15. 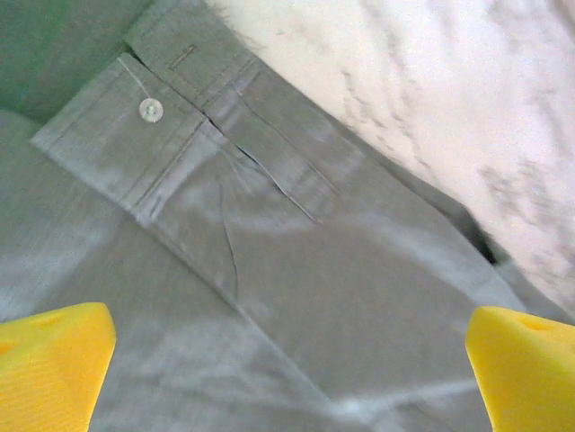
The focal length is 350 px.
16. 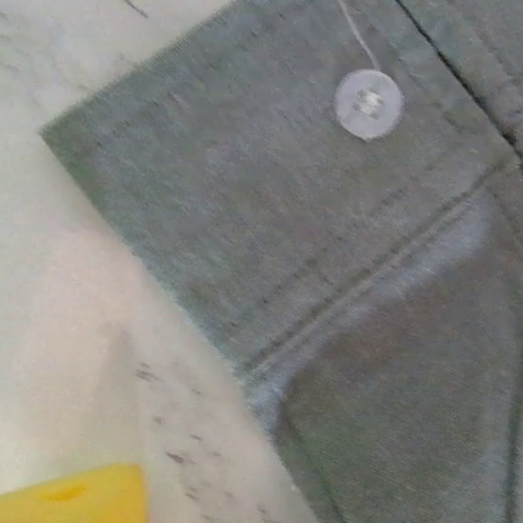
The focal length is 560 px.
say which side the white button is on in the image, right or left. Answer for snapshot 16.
Right
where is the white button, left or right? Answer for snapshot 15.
Left
